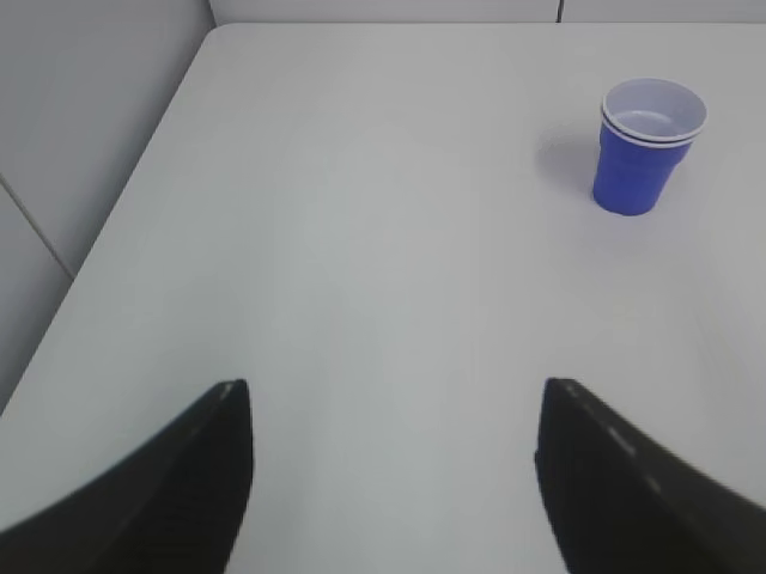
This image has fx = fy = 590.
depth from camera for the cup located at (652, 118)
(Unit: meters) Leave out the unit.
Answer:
0.454
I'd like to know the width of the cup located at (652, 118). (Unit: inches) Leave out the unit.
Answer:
2.4
